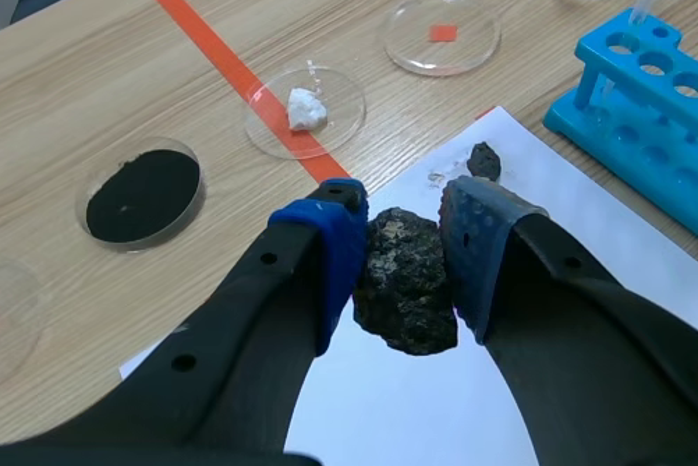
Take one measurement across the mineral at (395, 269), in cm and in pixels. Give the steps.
Real size: about 3.8 cm
Edges: (384, 209), (411, 354)
Size in the image = sqrt((411 - 384)^2 + (354 - 209)^2) = 147 px
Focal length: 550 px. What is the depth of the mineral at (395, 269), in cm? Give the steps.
Depth = focal length * real size / size in the image = 550 * 3.8 / 147 = 14.2 cm
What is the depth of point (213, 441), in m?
0.07
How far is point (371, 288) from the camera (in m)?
0.14
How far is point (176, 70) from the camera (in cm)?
45.4
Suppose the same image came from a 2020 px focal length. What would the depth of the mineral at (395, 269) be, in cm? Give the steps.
Depth = focal length * real size / size in the image = 2020 * 3.8 / 147 = 52.2 cm
